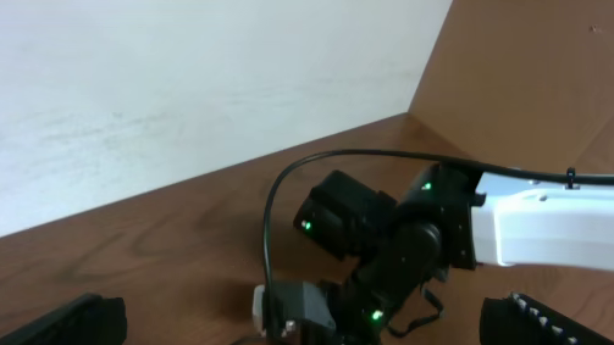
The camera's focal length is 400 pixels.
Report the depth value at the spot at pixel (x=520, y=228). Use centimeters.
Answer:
Around 26.0 cm.
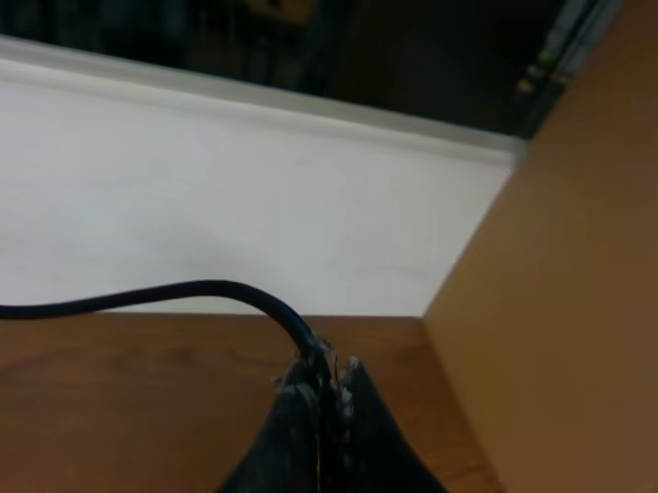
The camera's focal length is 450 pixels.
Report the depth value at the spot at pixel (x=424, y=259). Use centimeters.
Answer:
Around 78.0 cm.
